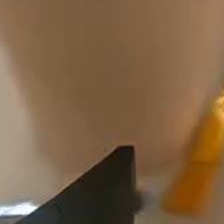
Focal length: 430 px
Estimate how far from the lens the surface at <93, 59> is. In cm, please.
9.6

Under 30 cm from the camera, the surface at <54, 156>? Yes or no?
yes

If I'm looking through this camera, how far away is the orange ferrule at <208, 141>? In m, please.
0.141

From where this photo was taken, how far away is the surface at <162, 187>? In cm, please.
13.3

